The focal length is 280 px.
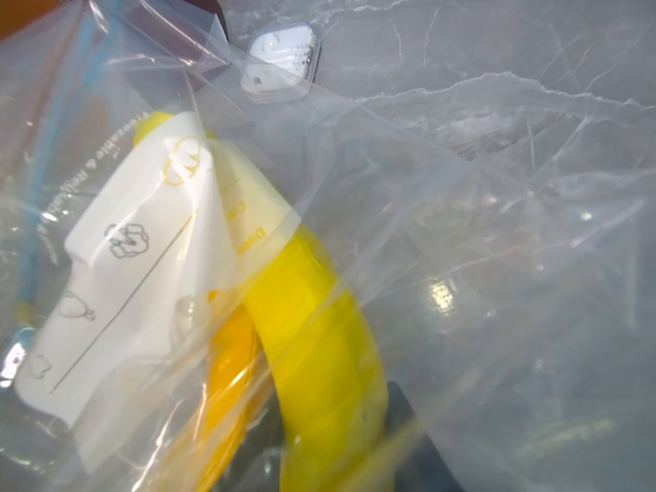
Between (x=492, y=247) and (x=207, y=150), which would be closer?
(x=207, y=150)

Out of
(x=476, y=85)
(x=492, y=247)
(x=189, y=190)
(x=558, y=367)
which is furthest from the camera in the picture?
(x=476, y=85)

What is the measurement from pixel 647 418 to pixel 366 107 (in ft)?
0.68

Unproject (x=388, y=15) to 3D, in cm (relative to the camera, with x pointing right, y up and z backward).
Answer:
(4.9, 17.0, -21.3)

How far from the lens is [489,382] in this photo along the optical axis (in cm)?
12.9

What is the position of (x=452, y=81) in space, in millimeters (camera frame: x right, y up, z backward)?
(83, 102, -179)

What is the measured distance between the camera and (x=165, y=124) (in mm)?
91

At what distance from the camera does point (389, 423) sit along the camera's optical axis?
0.08 meters

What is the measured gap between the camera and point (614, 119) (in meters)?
0.14

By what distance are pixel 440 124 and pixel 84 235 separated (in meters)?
0.18

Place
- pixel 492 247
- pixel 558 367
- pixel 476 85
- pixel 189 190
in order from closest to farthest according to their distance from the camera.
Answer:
pixel 189 190 → pixel 558 367 → pixel 492 247 → pixel 476 85

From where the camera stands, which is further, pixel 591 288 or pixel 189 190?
pixel 591 288

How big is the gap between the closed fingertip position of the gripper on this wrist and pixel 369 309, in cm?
6.6

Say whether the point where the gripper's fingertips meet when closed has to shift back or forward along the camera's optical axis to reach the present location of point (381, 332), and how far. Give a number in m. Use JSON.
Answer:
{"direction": "forward", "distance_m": 0.056}

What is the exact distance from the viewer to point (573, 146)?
0.14 metres

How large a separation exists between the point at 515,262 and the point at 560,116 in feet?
0.28

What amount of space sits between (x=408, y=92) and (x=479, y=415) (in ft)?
0.60

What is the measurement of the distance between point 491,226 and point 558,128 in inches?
2.55

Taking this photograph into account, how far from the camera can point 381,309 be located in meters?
0.15

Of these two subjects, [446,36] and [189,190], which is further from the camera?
[446,36]

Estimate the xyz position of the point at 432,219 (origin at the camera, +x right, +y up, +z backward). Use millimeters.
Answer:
(61, 14, -159)

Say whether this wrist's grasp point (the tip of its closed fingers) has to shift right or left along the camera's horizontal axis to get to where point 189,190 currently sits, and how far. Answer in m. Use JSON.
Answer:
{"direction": "left", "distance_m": 0.046}

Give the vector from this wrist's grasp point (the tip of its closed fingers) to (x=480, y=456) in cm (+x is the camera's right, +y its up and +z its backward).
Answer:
(6.5, -3.9, -2.7)

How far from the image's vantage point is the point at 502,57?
0.563 feet

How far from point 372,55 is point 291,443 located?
0.758ft

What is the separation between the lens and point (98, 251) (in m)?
0.09

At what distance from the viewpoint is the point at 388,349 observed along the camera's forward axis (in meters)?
0.15
